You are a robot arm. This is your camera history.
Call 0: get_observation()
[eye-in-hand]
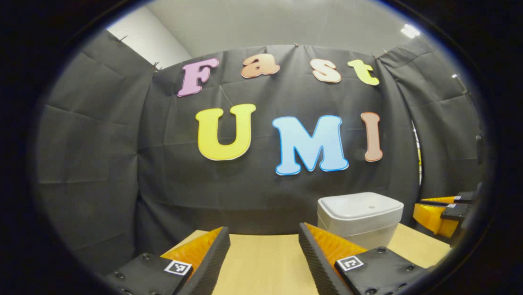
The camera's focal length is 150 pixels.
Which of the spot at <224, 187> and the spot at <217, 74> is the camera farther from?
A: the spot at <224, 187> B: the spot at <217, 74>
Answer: B: the spot at <217, 74>
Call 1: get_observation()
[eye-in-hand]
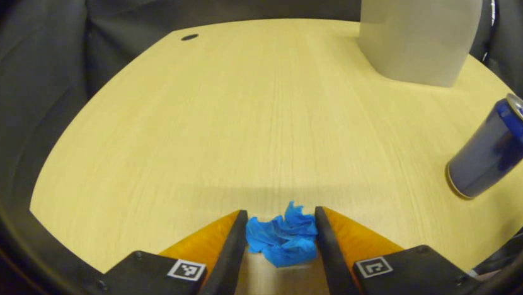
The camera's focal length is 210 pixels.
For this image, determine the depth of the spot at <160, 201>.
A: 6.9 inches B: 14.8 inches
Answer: A: 6.9 inches
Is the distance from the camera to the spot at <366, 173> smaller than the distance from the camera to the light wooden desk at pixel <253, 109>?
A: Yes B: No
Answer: A: Yes
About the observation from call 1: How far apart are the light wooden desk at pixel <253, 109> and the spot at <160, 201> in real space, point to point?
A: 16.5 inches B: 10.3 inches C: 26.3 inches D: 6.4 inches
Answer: D: 6.4 inches
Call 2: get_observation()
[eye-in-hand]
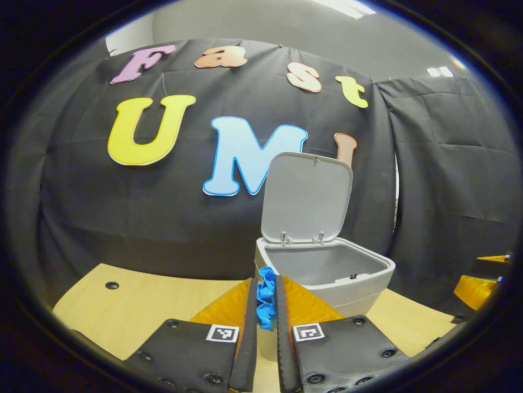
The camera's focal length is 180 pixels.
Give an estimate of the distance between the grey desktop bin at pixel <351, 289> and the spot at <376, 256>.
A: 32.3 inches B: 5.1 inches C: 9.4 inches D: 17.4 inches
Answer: B: 5.1 inches
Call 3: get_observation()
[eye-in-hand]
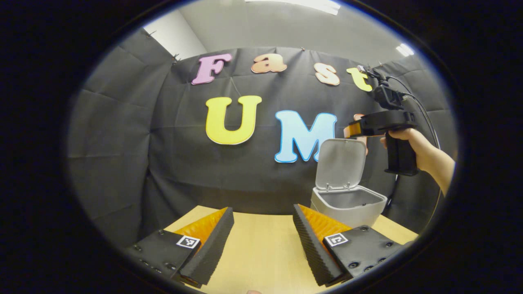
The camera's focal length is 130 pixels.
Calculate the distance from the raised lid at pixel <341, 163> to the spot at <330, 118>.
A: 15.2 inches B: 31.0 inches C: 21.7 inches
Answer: A: 15.2 inches
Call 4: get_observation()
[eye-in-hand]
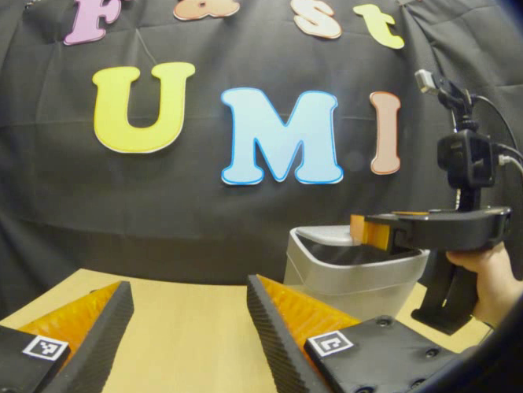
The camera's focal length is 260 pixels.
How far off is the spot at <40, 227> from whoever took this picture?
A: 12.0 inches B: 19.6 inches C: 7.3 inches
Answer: B: 19.6 inches
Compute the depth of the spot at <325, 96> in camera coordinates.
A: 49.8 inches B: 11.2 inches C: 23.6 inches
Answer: C: 23.6 inches
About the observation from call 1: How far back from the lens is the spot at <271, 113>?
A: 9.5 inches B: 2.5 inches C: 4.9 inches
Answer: A: 9.5 inches
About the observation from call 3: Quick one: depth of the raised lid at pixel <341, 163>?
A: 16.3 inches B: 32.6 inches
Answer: A: 16.3 inches
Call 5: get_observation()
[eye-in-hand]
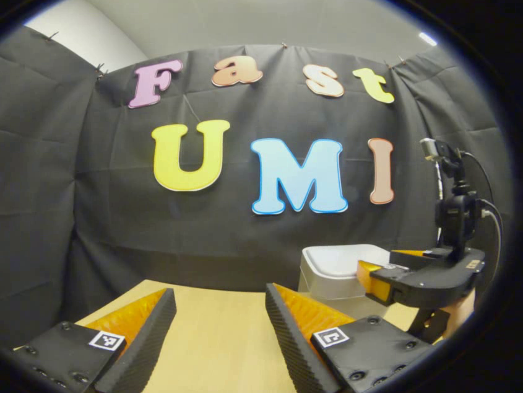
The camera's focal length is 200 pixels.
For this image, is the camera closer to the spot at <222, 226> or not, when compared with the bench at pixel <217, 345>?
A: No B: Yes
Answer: A: No
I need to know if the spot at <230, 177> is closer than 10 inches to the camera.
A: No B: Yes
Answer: A: No
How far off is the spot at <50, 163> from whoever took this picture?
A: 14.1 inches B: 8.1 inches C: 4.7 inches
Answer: A: 14.1 inches
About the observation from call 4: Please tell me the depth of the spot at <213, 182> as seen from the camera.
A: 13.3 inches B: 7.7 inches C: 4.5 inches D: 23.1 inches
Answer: D: 23.1 inches
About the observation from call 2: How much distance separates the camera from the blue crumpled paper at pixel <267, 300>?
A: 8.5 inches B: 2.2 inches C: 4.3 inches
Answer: C: 4.3 inches
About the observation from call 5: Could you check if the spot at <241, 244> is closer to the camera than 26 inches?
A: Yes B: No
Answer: A: Yes
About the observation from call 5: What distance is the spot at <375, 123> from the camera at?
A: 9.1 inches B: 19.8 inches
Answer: B: 19.8 inches
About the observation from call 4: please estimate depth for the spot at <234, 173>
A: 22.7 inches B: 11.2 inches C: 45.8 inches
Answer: A: 22.7 inches
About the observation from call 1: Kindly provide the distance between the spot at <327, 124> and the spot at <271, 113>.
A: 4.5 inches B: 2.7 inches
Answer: B: 2.7 inches
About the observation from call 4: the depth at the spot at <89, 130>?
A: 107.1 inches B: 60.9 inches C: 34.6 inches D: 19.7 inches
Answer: D: 19.7 inches
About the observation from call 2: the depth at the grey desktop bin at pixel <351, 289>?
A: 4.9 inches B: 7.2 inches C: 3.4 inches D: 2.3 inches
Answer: B: 7.2 inches
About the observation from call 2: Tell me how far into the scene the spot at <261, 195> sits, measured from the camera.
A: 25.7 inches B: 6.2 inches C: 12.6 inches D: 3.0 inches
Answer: A: 25.7 inches
